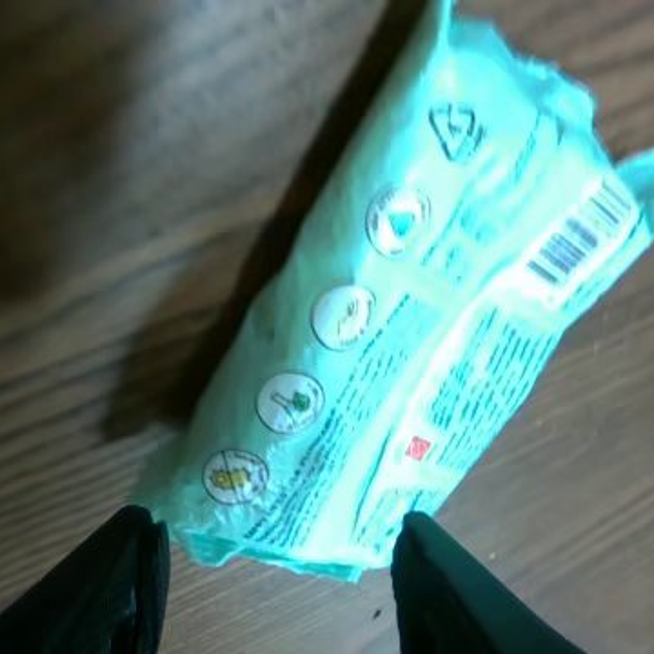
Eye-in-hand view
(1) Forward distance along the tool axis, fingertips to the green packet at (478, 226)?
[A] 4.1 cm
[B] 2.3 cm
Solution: A
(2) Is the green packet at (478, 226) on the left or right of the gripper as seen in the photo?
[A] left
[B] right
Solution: B
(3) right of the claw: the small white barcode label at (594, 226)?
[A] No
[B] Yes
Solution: B
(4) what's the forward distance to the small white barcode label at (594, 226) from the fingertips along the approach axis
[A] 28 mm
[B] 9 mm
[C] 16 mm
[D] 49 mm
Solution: D
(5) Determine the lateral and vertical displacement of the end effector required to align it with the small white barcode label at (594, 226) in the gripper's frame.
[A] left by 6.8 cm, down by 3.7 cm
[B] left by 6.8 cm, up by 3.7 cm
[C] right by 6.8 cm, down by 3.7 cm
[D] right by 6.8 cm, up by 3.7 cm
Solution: D
